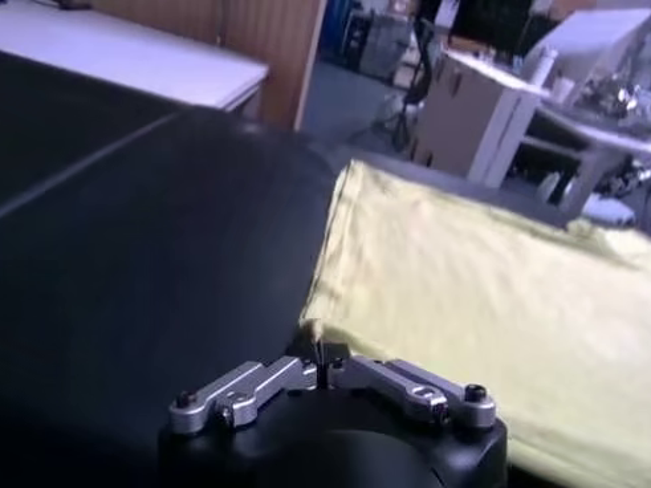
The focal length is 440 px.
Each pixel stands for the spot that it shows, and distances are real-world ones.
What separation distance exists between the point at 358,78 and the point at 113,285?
589.6 centimetres

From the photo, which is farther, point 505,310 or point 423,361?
point 505,310

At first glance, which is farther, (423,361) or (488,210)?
(488,210)

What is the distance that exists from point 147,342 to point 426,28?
3363mm

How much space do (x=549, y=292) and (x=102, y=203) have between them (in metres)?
0.456

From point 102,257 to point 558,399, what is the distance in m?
0.359

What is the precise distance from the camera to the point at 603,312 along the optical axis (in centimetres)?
45.8

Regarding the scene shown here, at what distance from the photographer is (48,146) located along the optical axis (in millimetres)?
454

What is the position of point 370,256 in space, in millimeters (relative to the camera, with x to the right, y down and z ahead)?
(43, 12, 430)

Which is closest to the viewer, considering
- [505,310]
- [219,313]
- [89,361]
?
[89,361]

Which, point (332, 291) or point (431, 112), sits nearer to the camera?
point (332, 291)

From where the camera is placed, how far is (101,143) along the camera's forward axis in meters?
0.493

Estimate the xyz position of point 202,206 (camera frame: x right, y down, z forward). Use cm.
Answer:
(-12.5, -3.8, 43.4)

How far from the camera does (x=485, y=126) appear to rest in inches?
50.01

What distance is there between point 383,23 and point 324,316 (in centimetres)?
652.2

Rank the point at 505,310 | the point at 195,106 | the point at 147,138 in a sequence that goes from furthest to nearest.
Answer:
the point at 195,106
the point at 147,138
the point at 505,310

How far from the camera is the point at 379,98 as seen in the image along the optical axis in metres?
5.047

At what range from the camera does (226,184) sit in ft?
1.599

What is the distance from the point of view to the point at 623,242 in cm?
63.9

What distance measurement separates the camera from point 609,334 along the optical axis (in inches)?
16.75

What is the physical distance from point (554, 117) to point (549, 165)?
2504 millimetres

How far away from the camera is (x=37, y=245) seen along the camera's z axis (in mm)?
317

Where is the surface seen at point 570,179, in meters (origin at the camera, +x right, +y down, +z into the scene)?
(1.315, -0.345, 2.406)
